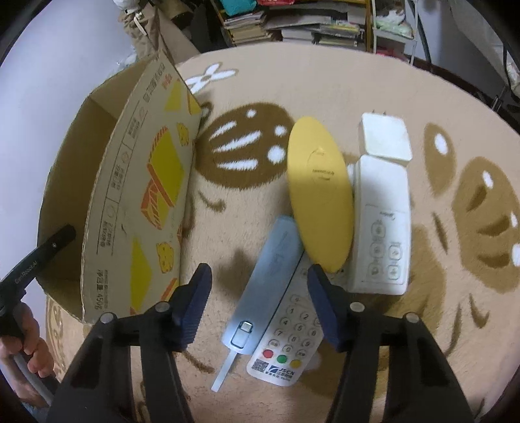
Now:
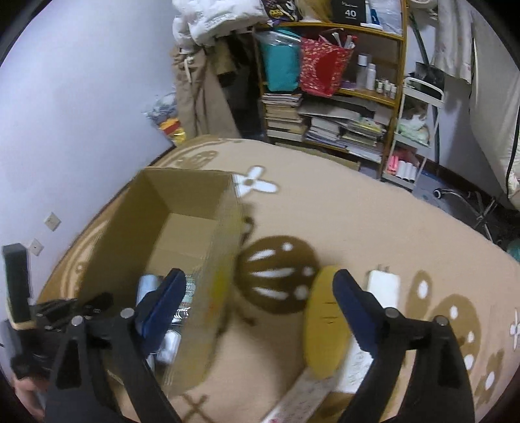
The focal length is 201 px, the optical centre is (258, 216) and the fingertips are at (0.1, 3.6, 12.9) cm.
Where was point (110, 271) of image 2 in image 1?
[70, 203]
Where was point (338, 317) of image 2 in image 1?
[328, 172]
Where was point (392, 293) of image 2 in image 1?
[399, 140]
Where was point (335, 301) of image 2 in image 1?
[323, 151]
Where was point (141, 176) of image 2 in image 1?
[88, 102]
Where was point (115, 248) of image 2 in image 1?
[71, 177]
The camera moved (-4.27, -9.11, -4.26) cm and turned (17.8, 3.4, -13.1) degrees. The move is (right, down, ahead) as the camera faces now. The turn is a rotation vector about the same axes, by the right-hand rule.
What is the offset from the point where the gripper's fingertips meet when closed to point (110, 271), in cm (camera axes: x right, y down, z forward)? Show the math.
Match in image 1: (70, 203)
Lens distortion: too large to triangulate
Depth by eye ≈ 19.4 cm
Right of the camera ≈ -18.6 cm
Down from the camera ≈ 7.0 cm
From the fingertips = (right, down, depth) - fingertips = (-18.6, 7.0, 19.4) - (0.1, 3.6, 12.9) = (-18.7, 3.4, 6.5) cm
Between the fingers? no
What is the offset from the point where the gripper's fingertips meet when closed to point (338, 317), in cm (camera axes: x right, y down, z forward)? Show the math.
Match in image 1: (328, 172)
Lens distortion: too large to triangulate
Depth by eye ≈ 19.6 cm
Right of the camera ≈ 9.1 cm
Down from the camera ≈ 11.6 cm
From the fingertips = (right, down, depth) - fingertips = (9.1, 11.6, 19.6) - (0.1, 3.6, 12.9) = (9.0, 8.0, 6.7) cm
Between the fingers? no
